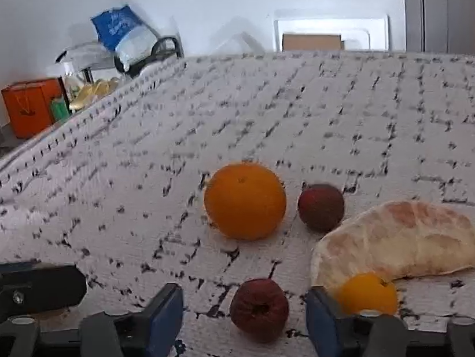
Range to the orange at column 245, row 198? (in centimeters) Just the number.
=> 21.4
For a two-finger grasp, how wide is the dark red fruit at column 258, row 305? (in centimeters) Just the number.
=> 2.4
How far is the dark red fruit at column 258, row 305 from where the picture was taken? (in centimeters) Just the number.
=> 16.7
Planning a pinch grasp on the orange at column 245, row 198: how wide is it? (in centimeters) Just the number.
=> 4.2
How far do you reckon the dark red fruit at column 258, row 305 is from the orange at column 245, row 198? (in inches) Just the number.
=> 2.5
